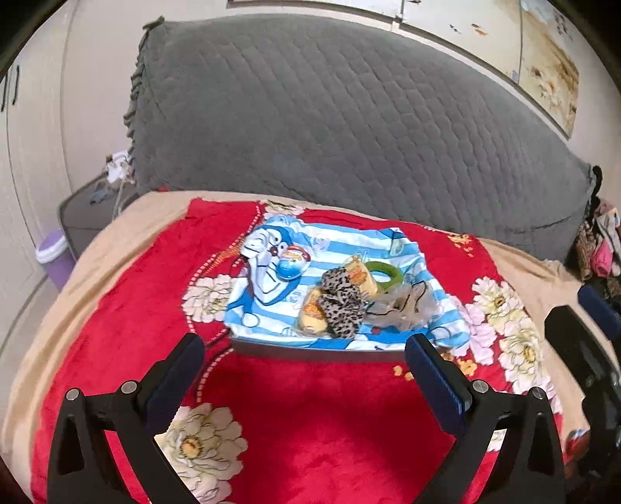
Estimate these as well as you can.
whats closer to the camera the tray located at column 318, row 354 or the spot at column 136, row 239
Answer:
tray located at column 318, row 354
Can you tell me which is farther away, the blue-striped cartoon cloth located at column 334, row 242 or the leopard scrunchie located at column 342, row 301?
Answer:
blue-striped cartoon cloth
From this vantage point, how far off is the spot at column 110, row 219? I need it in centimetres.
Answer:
58
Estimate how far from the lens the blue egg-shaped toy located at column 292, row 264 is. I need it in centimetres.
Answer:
38
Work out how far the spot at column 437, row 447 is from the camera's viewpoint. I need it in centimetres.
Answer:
20
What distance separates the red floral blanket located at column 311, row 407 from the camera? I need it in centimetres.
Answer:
25
